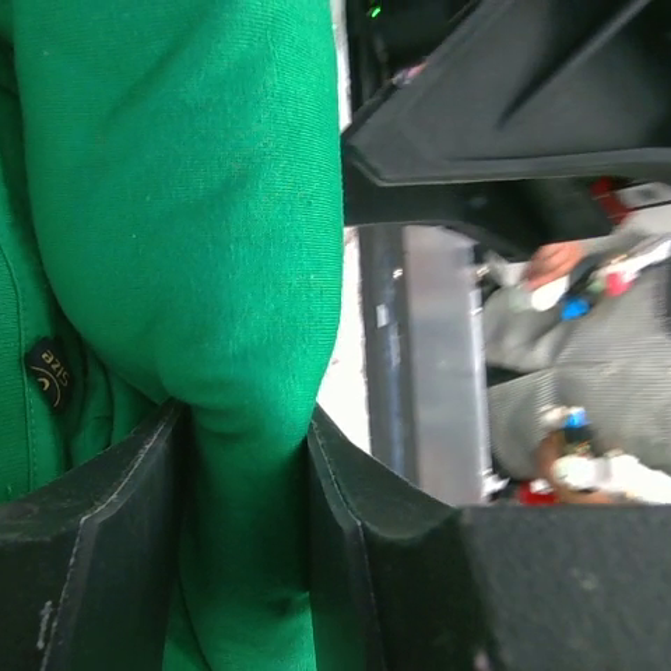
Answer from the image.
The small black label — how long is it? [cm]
~1.6 cm
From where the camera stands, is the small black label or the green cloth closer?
the green cloth
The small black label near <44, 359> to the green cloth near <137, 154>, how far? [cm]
~5.6 cm
